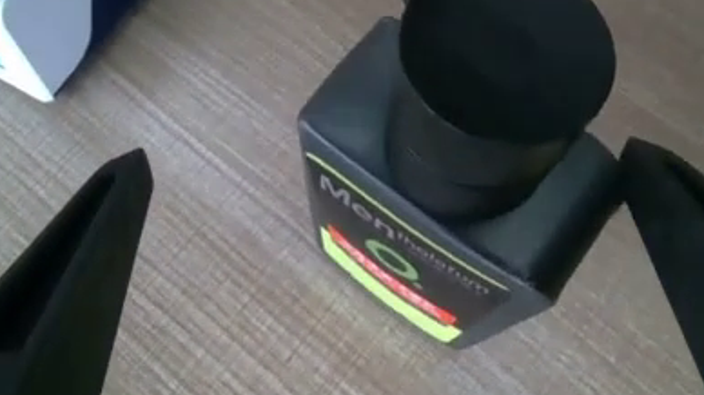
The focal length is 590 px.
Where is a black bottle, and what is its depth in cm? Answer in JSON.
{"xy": [463, 191], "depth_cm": 9.5}
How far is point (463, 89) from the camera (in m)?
0.081
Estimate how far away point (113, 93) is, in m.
0.229
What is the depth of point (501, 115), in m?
0.080
